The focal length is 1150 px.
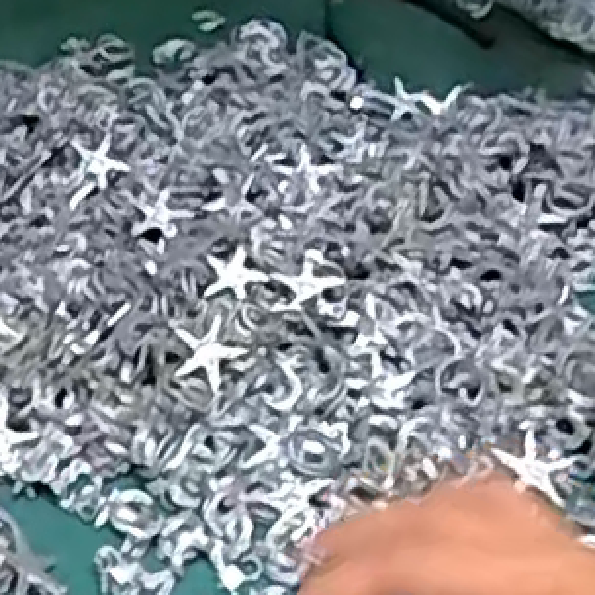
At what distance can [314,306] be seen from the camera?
47.0 centimetres

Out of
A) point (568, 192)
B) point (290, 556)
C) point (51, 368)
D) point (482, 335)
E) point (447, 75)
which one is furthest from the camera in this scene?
point (447, 75)

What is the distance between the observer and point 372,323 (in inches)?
18.85

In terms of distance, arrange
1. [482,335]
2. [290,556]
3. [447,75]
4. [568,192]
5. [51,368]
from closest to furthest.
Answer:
[290,556] → [51,368] → [482,335] → [568,192] → [447,75]

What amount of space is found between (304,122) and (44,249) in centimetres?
15.7

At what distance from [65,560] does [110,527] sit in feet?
0.064

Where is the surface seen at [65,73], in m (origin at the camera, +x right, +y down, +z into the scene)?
(-0.125, -0.121, 0.613)

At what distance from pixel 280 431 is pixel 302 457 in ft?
0.061

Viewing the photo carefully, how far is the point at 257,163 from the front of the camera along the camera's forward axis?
52.6 cm

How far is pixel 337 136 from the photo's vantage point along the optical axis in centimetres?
58.9

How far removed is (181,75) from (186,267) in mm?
183

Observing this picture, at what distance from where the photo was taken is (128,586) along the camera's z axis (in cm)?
39.0

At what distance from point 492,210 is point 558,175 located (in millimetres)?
40

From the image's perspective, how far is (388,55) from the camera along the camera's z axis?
0.643m

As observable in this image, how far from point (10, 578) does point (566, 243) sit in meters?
0.288

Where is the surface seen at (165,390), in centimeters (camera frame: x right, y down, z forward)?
(-5.1, 3.6, 43.8)

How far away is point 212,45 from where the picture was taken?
25.20 inches

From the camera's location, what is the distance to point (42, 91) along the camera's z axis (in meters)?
0.589

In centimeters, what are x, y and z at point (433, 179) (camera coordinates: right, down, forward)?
(6.0, -5.2, 51.7)

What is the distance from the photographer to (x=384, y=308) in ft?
1.593

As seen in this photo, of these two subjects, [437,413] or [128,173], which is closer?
[437,413]

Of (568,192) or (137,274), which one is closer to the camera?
(137,274)

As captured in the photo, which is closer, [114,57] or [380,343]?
[380,343]
